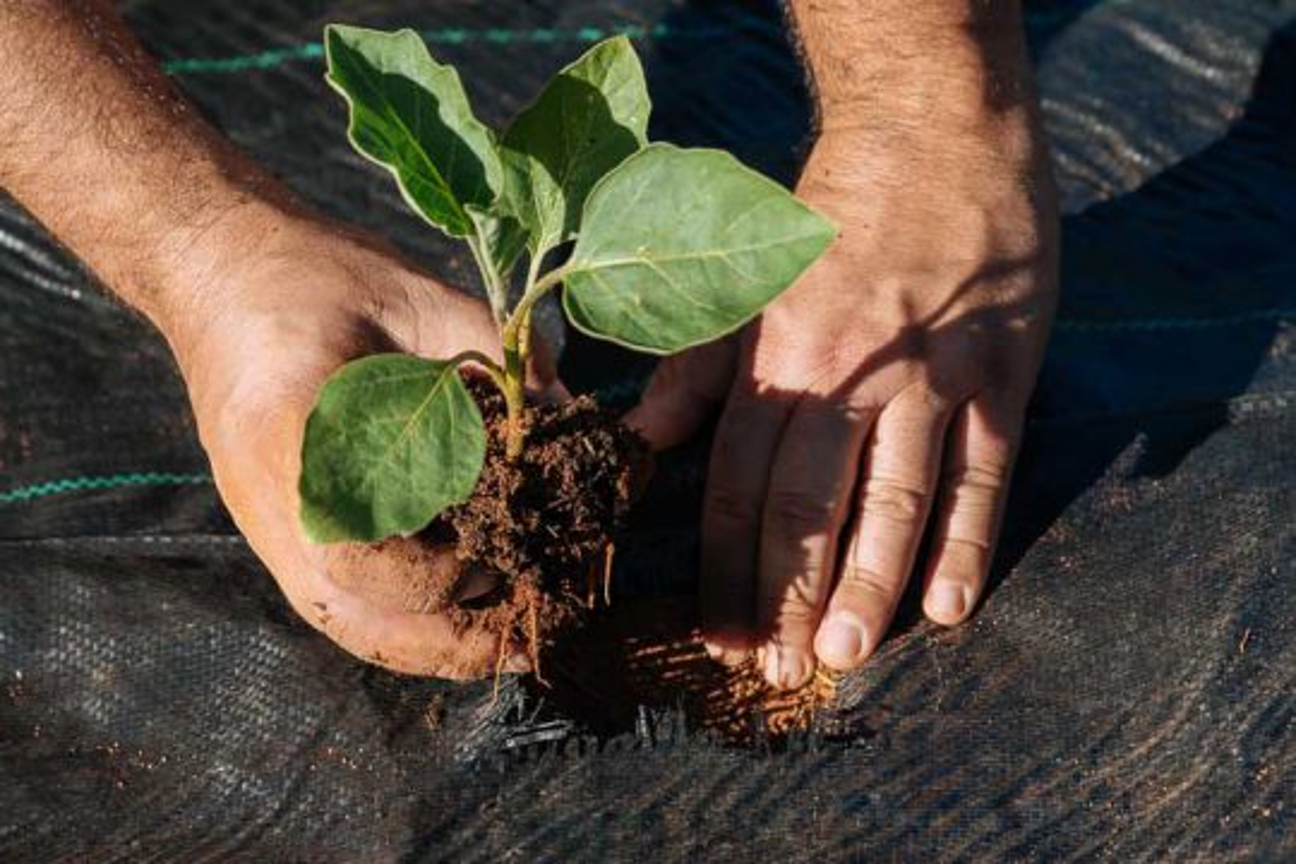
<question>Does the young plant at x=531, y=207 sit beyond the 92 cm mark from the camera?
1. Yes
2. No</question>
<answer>2</answer>
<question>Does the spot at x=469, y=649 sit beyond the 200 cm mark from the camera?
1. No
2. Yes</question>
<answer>1</answer>
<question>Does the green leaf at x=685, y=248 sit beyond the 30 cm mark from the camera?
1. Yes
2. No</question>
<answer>1</answer>
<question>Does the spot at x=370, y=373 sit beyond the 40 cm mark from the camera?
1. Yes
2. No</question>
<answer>1</answer>
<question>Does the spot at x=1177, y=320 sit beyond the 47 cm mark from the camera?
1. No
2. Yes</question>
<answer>2</answer>
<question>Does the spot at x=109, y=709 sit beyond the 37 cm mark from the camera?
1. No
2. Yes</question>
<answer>2</answer>
